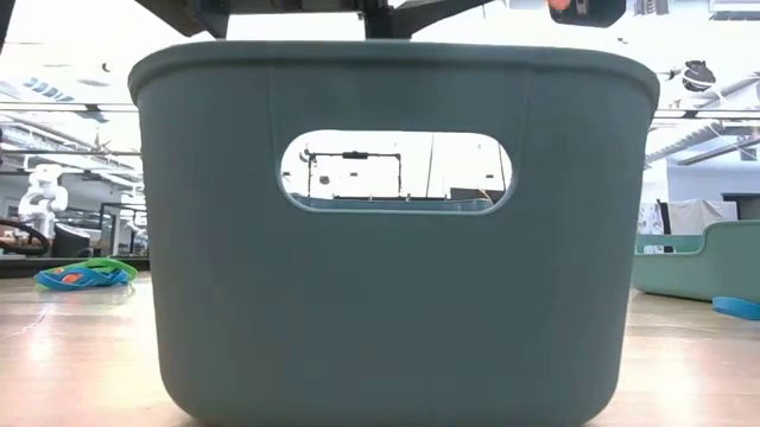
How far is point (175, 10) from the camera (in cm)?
29.9
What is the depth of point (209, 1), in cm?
27.8
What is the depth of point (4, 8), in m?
0.383
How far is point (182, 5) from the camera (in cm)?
28.2
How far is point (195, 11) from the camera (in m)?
0.270
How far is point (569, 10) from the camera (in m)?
0.355
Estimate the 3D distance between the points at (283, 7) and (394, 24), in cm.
7.9
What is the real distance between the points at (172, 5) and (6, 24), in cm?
23.8
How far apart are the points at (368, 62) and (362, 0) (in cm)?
4.1
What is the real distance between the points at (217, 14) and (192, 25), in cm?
4.4
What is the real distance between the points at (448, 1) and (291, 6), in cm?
10.7
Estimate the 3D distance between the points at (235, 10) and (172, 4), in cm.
4.9
